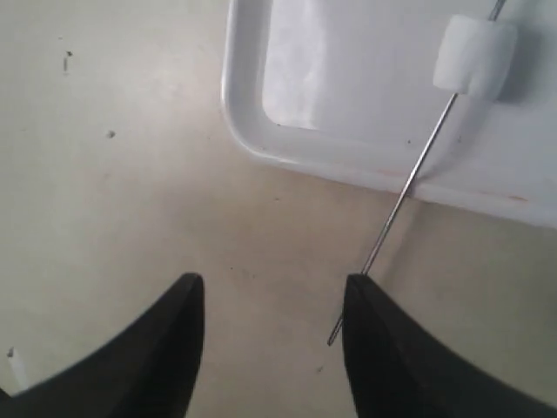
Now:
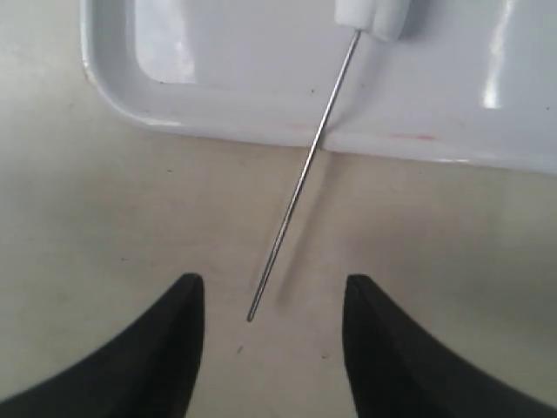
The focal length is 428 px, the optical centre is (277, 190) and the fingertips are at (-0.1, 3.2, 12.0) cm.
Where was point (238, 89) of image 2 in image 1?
[343, 135]
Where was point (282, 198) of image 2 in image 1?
[370, 237]
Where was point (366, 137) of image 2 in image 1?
[455, 190]
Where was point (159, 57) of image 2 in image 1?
[280, 104]
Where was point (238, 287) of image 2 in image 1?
[325, 312]
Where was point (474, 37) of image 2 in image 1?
out of view
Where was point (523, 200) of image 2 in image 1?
out of view
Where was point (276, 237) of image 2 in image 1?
[361, 270]
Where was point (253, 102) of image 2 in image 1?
[354, 148]
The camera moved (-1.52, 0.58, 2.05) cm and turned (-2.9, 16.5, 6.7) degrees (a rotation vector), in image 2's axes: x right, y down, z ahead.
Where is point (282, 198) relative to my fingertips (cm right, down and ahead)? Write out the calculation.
In image 1: (370, 237)
Lens distortion: small
Corrected for the turn = (370, 237) rotated by (2.9, -16.5, -6.7) degrees = (249, 211)
Shift in x = 249 - 282 = -33 px
Pixels from centre = 249 - 277 = -28 px
Depth = (focal length * move right - pixels from centre * move ahead) / shift = (428 * (-1.52) - (-28) * 2.05) / (-33) = (-650.56 - (-57.4)) / (-33) = -593.16 / (-33) = 18.0 cm
Right of the camera = (x - centre x) * depth / focal length = (282 - 277) * 18.0 / 428 = 0.2 cm
Down from the camera = (y - centre y) * depth / focal length = (198 - 190) * 18.0 / 428 = 0.3 cm
From the fingertips = (right, down, depth) - fingertips = (0.2, 0.3, 18.0) - (-0.1, 3.2, 12.0) = (0.3, -2.9, 6.0) cm
Between the fingers? no
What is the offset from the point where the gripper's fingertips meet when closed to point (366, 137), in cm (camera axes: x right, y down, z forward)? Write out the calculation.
In image 1: (455, 190)
Lens distortion: small
Corrected for the turn = (455, 190) rotated by (2.9, -16.5, -6.7) degrees = (321, 157)
Shift in x = 321 - 366 = -45 px
Pixels from centre = 321 - 277 = 44 px
Depth = (focal length * move right - pixels from centre * move ahead) / shift = (428 * (-1.52) - 44 * 2.05) / (-45) = (-650.56 - 90.2) / (-45) = -740.76 / (-45) = 16.5 cm
Right of the camera = (x - centre x) * depth / focal length = (366 - 277) * 16.5 / 428 = 3.4 cm
Down from the camera = (y - centre y) * depth / focal length = (137 - 190) * 16.5 / 428 = -2.0 cm
From the fingertips = (right, down, depth) - fingertips = (3.4, -2.0, 16.5) - (-0.1, 3.2, 12.0) = (3.5, -5.2, 4.5) cm
Between the fingers? no
